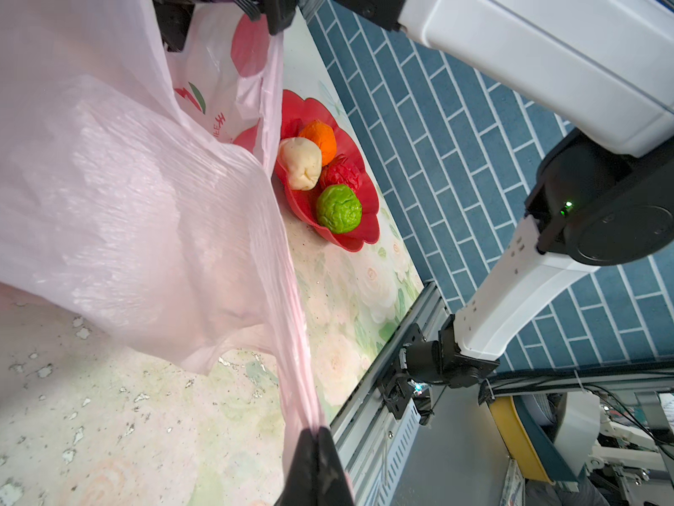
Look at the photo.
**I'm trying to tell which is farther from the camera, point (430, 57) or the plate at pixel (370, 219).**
Point (430, 57).

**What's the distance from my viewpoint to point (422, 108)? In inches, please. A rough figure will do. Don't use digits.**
Twenty-eight inches.

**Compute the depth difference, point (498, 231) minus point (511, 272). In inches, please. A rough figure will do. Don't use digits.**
Fifteen inches.

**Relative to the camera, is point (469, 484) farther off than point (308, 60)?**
No.

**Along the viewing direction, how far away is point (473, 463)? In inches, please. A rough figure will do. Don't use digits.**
Twenty-four inches.

